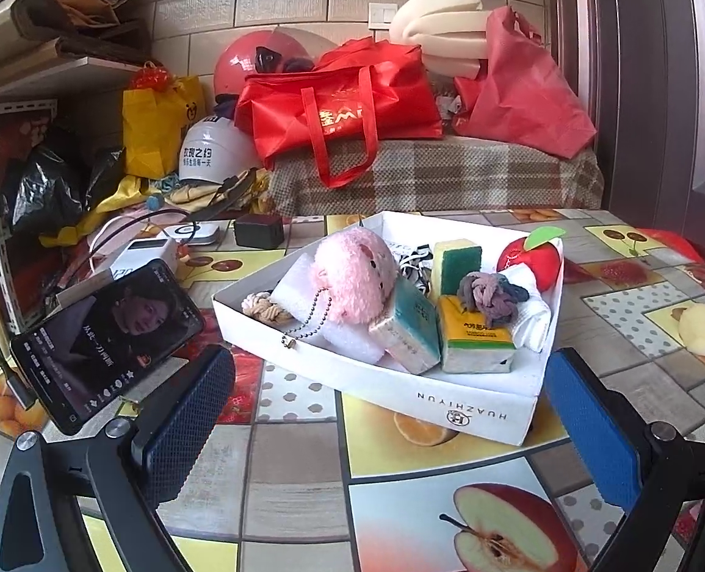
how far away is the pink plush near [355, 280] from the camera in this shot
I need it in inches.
About 9.3 inches from the camera.
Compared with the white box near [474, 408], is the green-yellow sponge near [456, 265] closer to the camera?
No.
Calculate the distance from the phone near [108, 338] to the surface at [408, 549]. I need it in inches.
Looks like 9.2 inches.
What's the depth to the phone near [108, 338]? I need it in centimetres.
Somewhere near 23.1 centimetres.
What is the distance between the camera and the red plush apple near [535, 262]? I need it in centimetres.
It's 33.5 centimetres away.
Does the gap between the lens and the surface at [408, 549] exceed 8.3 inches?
No.
